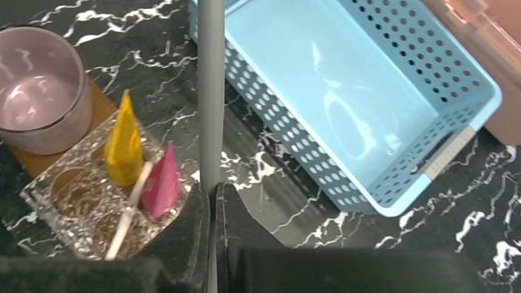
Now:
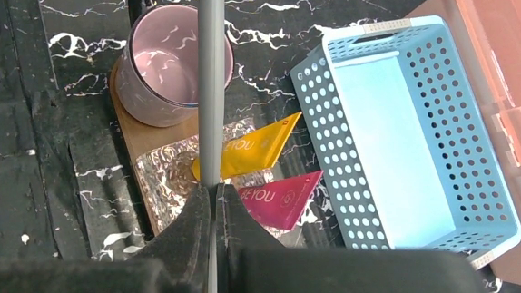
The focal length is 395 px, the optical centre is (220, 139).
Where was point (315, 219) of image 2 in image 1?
[273, 170]
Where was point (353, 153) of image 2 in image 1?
[270, 91]
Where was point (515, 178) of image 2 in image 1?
[469, 36]
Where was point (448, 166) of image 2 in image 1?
[403, 53]
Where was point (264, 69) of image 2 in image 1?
[162, 43]
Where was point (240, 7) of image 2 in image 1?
out of view
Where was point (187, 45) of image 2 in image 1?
[48, 62]
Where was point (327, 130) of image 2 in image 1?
[242, 77]
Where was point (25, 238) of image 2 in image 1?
out of view
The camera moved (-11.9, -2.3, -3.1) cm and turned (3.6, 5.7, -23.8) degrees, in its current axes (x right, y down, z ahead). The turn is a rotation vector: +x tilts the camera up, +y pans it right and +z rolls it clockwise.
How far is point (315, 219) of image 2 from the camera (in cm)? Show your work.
Same point in image 1: (273, 170)
Lens distortion: small
Without the rotation = (273, 170) rotated by (-3.6, -5.7, 23.8) degrees = (213, 205)
Parallax in x = 213 - 315 = -102 px
Pixels from centre = 213 - 220 = -7 px
Depth = (focal length * move right - pixels from centre * move ahead) / parallax = (395 * (-11.9) - (-7) * (-3.1)) / (-102) = (-4700.5 - 21.7) / (-102) = -4722.2 / (-102) = 46.3 cm
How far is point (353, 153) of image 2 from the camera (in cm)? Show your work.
Same point in image 1: (270, 91)
Lens distortion: small
Without the rotation = (270, 91) rotated by (-3.6, -5.7, 23.8) degrees = (241, 132)
Parallax in x = 241 - 353 = -112 px
Pixels from centre = 241 - 220 = 21 px
Depth = (focal length * move right - pixels from centre * move ahead) / parallax = (395 * (-11.9) - 21 * (-3.1)) / (-112) = (-4700.5 - (-65.1)) / (-112) = -4635.4 / (-112) = 41.4 cm
